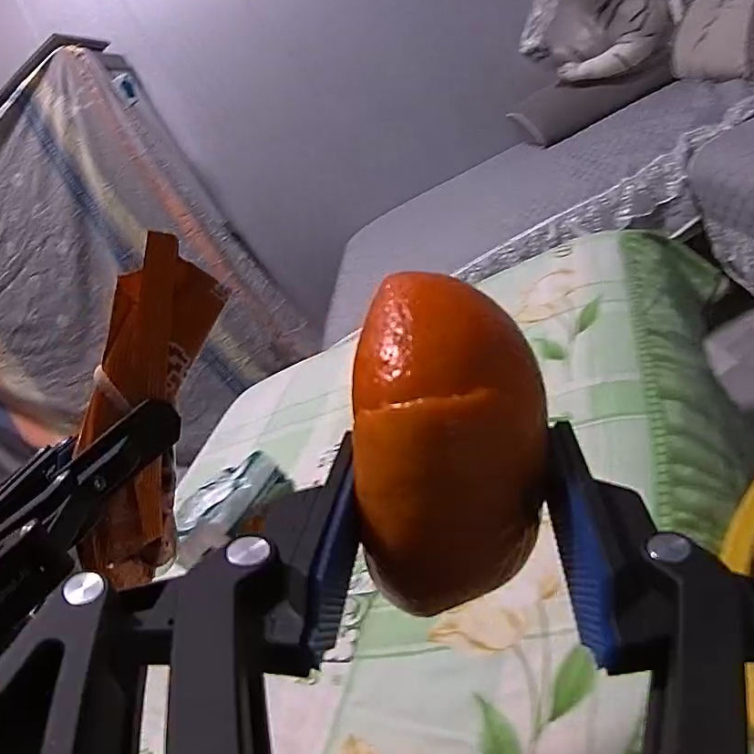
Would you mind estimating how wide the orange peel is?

Maybe 0.037 meters.

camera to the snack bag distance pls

Estimated at 0.179 meters.

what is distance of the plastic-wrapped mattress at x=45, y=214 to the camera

Depth: 1.411 meters.

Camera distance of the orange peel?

0.094 meters or so.

